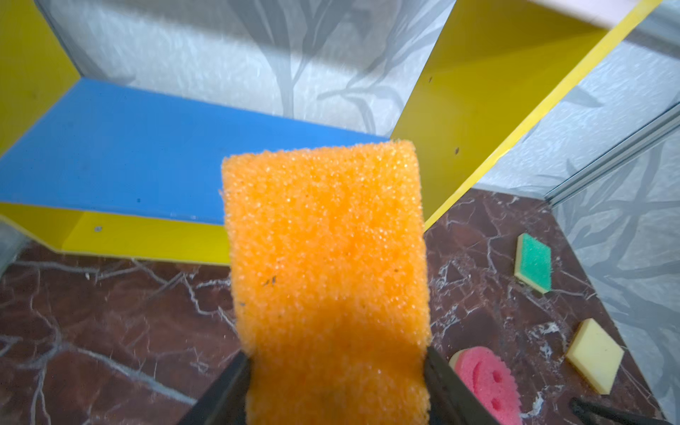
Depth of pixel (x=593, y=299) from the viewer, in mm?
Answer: 551 mm.
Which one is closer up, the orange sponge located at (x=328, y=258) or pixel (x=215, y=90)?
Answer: The orange sponge located at (x=328, y=258).
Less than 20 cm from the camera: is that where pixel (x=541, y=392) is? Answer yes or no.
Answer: No.
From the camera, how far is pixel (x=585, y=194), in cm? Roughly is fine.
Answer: 67 cm.
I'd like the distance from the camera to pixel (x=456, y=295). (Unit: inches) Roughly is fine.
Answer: 19 in.
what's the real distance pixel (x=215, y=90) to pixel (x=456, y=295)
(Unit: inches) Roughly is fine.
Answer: 24 in.
